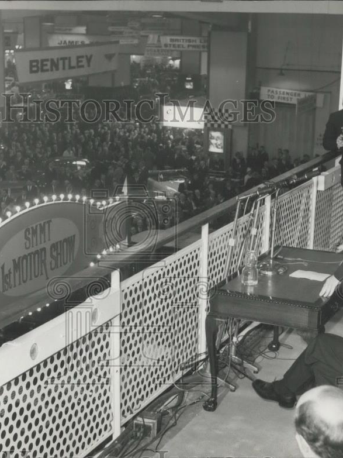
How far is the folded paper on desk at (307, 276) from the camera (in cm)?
437.5
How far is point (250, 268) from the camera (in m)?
4.207
